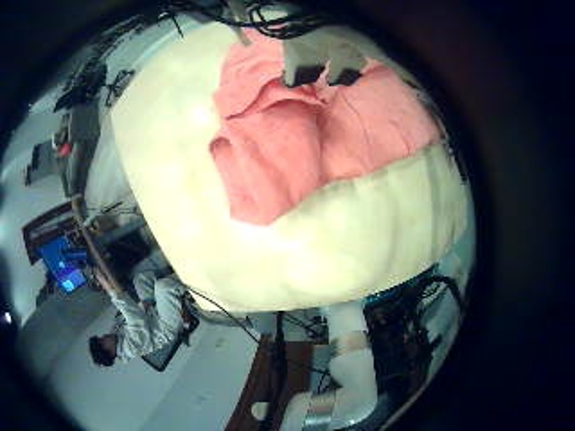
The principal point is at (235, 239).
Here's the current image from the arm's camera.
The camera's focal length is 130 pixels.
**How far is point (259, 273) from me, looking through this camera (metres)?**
0.28 metres

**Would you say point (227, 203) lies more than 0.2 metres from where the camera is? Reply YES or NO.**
YES

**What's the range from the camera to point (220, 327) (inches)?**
66 inches

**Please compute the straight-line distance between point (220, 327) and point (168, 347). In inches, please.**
36 inches

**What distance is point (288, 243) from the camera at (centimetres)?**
23 centimetres

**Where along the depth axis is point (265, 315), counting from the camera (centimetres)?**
59 centimetres

